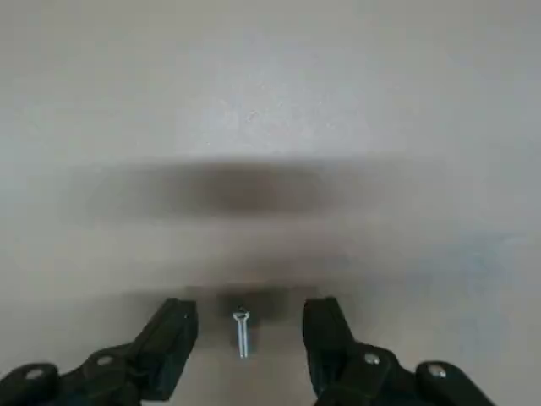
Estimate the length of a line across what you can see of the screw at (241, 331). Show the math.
True size ≈ 3.0 cm
Endpoints: (241, 306), (241, 358)
Size in the image = 358 - 306 = 52 px
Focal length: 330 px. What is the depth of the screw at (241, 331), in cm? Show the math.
Distance = focal length × true size / size in the image = 330 × 3.0 / 52 = 19.0 cm
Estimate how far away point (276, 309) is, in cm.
18.1
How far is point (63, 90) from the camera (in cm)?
16.2
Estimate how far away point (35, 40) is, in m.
0.159
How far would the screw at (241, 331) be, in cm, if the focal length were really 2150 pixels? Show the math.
Distance = focal length × true size / size in the image = 2150 × 3.0 / 52 = 124.0 cm
